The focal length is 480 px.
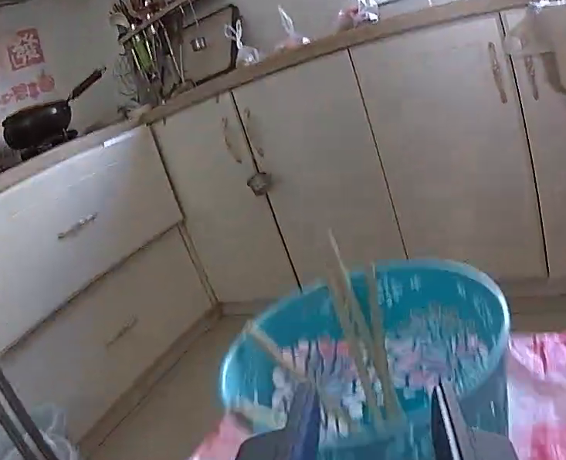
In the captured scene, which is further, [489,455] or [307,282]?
[307,282]

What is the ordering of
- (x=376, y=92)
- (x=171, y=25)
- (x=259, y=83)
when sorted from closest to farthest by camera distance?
(x=376, y=92), (x=259, y=83), (x=171, y=25)

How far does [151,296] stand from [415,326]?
4.335ft

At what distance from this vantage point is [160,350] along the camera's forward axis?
1.466 meters

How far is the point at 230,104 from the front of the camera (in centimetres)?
132.5

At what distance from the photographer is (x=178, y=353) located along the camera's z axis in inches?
60.16

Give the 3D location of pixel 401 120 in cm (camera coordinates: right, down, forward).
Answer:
(28.0, -27.1, 110.9)

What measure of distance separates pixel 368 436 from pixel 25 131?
1.605 metres

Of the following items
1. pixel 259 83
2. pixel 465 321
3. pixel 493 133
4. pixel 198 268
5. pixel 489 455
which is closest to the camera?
pixel 489 455

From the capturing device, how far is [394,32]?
1031 millimetres

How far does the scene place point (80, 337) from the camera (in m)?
1.217

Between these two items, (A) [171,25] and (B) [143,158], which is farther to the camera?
(A) [171,25]

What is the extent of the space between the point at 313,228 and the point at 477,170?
0.502 m

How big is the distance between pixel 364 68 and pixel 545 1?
47.1cm

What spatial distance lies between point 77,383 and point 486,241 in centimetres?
116.2

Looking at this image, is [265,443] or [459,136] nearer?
[265,443]

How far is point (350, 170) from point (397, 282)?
1.003m

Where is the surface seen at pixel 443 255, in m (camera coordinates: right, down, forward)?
(0.420, 0.065, 1.197)

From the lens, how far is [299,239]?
1.405 m

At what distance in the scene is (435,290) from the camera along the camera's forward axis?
0.240m

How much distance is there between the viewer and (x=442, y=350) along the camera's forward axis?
0.231 m

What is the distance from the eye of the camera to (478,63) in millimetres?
960

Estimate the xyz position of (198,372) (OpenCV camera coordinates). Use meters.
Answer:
(-0.272, 0.432, 1.420)
